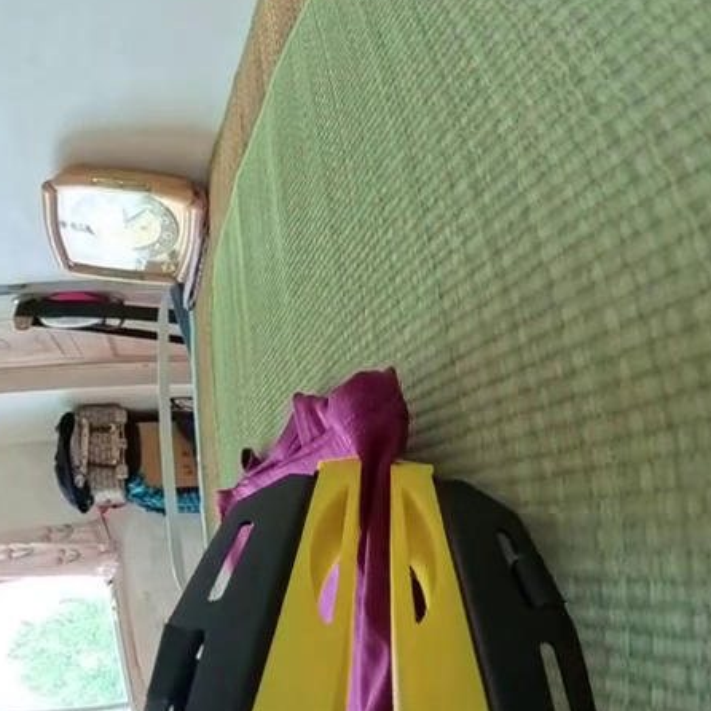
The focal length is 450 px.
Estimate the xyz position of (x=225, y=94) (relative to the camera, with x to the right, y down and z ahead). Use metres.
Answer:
(-0.254, -0.531, 0.824)

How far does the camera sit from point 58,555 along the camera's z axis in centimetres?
251.5

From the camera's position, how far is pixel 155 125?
2.801ft

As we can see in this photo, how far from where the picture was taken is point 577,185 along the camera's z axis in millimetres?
138

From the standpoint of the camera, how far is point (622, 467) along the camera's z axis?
11.4 cm

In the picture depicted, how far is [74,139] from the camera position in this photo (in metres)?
0.816

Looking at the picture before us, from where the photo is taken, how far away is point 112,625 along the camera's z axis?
267.9 centimetres

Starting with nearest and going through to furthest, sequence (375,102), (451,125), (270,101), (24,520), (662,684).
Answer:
(662,684) → (451,125) → (375,102) → (270,101) → (24,520)

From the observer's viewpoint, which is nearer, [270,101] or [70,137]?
[270,101]

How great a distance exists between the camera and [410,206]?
23.7 cm

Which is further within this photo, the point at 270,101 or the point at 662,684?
the point at 270,101

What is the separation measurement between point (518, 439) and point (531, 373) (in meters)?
0.024

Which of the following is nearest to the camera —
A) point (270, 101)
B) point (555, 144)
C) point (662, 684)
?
point (662, 684)

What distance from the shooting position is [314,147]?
1.252 ft

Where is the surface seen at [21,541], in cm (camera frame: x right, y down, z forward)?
(-239.6, 114.8, 246.4)

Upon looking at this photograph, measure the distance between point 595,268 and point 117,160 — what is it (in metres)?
1.076

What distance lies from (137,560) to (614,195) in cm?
346.9

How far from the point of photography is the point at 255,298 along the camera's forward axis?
1.849 ft

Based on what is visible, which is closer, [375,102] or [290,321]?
[375,102]

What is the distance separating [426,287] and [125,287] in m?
1.392

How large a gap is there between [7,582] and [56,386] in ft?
5.508

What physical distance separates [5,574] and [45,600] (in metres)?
0.395

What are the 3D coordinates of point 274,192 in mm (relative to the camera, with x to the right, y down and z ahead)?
(-88, -183, 489)
